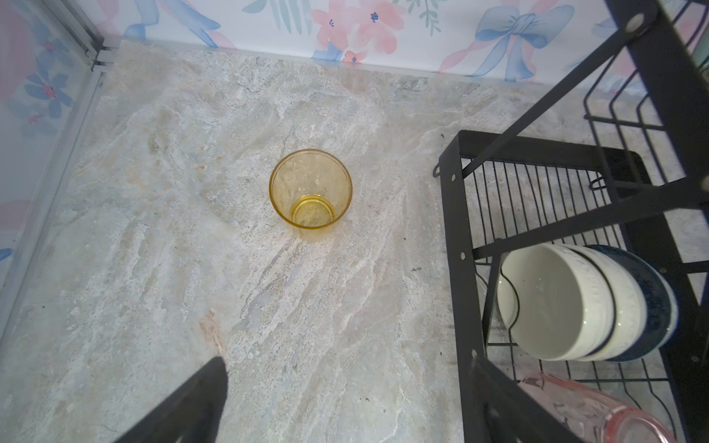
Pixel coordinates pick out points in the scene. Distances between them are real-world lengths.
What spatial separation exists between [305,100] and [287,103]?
28 mm

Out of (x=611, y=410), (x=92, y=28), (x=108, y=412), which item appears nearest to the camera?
(x=611, y=410)

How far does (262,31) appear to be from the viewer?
399 millimetres

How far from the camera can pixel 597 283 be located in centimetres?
22.2

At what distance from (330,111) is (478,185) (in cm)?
25.5

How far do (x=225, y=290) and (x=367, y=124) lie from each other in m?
0.30

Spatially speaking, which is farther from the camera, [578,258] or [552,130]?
[552,130]

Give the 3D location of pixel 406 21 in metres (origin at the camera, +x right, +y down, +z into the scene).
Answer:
(0.090, -0.303, 0.390)

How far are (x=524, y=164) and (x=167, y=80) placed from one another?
0.55 metres

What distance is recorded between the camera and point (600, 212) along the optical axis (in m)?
0.15

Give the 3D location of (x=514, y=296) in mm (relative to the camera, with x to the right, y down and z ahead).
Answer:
(211, 82, 316)

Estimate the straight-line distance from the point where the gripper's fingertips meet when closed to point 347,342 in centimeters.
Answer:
21.6

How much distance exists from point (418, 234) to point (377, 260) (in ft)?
0.23

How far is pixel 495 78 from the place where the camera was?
0.48 m

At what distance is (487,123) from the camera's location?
0.42m

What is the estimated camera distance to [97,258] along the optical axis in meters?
0.29

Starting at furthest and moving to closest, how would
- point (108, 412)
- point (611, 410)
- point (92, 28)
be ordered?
point (92, 28), point (108, 412), point (611, 410)

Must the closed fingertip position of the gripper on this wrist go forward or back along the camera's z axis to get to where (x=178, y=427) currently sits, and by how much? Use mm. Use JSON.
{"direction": "back", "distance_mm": 27}

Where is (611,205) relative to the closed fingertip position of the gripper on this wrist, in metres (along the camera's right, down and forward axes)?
(0.155, -0.063, 0.052)

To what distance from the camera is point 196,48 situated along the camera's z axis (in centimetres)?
40.9

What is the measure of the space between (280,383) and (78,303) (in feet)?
0.78

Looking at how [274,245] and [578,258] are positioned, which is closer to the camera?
[578,258]

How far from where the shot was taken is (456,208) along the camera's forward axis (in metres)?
0.30

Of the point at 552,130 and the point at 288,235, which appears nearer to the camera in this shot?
the point at 288,235

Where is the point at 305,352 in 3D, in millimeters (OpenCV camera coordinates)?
(-51, 135, 287)

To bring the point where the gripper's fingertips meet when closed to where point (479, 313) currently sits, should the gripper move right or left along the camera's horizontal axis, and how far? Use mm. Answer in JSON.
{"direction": "right", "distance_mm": 131}

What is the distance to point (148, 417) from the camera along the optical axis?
0.07 m
